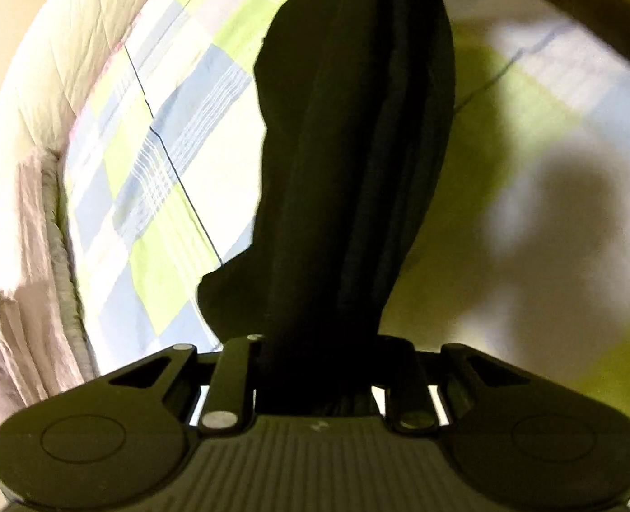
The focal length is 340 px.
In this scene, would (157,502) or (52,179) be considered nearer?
(157,502)

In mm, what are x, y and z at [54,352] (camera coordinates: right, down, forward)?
(-535, 197, 504)

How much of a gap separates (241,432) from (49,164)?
1.024 m

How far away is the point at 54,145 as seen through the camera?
72.9 cm

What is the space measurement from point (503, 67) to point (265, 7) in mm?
309

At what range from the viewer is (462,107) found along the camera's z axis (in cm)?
22.5

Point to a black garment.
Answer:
(353,143)

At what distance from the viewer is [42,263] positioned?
57.1 centimetres

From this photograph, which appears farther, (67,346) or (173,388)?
(67,346)

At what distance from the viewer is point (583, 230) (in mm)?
176

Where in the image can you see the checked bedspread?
(155, 170)

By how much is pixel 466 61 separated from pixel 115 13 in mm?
834

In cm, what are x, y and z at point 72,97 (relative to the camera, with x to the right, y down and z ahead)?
(-67.6, -43.2, 65.8)

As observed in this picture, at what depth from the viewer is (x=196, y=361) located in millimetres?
94

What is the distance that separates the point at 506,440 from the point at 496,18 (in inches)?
12.28

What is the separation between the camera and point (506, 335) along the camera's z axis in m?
0.204

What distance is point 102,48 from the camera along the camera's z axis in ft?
1.984

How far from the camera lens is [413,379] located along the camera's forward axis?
0.079 m

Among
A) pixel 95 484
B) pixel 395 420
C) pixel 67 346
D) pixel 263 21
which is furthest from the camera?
pixel 67 346
